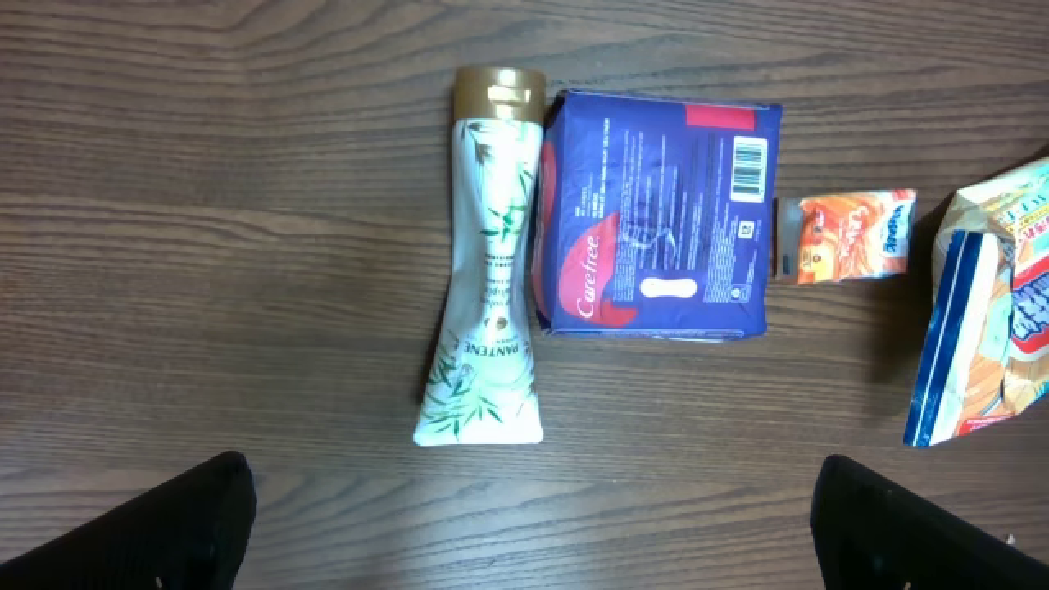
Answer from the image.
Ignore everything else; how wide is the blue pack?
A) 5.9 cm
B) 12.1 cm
B
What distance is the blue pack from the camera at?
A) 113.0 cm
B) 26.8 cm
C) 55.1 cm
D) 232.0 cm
B
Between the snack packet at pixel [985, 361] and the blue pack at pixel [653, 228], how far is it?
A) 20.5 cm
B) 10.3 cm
A
